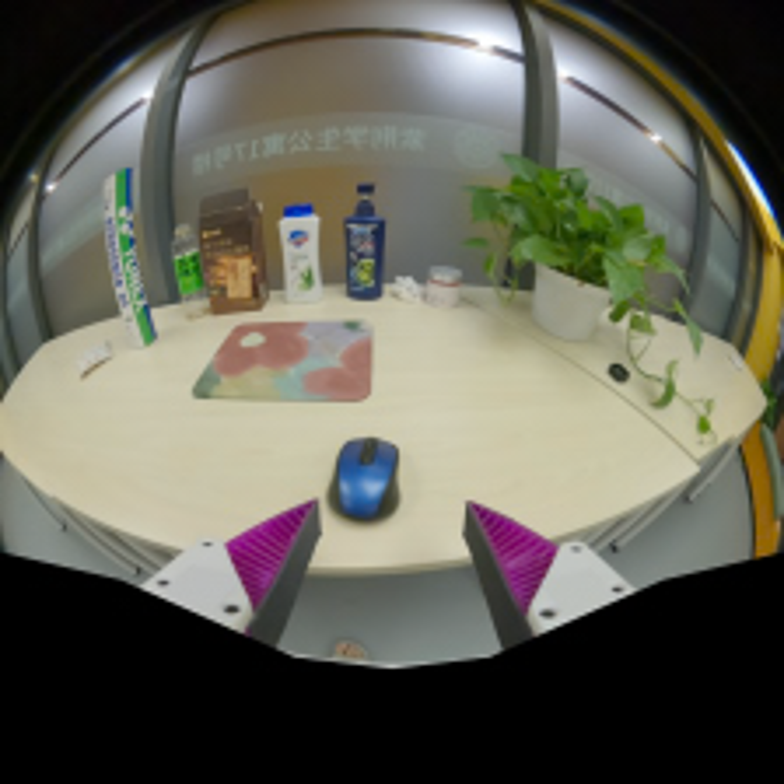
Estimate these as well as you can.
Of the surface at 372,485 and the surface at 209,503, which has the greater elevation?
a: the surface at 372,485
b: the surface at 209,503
a
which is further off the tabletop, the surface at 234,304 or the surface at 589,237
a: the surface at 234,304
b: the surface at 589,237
b
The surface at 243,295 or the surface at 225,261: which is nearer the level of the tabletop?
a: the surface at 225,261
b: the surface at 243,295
b
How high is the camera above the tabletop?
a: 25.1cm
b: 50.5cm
a
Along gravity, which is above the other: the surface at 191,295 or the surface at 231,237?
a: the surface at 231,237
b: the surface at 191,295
a
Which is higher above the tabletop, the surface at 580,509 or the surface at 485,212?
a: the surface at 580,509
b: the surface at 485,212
b
